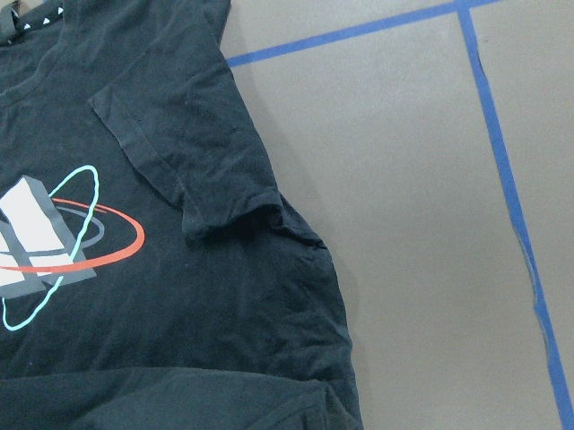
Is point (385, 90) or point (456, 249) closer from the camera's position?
point (456, 249)

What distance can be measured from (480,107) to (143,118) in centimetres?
29.7

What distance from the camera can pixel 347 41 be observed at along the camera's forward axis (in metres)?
0.369

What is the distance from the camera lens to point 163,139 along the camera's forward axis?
0.383m

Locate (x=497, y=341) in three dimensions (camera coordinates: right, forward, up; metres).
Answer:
(0.155, 0.308, -0.095)

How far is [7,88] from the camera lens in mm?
417

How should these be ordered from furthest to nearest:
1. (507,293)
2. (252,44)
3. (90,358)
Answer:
(252,44), (90,358), (507,293)

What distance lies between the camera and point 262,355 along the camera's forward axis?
333mm

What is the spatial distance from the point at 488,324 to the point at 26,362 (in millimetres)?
380

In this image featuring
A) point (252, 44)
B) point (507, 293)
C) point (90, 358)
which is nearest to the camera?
point (507, 293)

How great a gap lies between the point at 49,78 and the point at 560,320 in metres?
0.495

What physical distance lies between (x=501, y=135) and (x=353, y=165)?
119 mm

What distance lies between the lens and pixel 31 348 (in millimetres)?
356

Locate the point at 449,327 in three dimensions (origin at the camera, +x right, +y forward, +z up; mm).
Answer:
(123, 315, -87)

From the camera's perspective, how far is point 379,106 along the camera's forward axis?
0.354 meters

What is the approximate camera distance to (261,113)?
0.374 meters

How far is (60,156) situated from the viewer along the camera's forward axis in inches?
15.21

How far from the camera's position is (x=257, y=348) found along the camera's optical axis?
1.097 ft

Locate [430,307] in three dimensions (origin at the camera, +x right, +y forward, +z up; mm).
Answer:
(110, 320, -73)

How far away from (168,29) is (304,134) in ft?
0.551

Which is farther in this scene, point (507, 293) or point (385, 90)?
point (385, 90)

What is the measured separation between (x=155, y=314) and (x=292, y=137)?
0.192 meters

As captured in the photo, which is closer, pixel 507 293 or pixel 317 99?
pixel 507 293
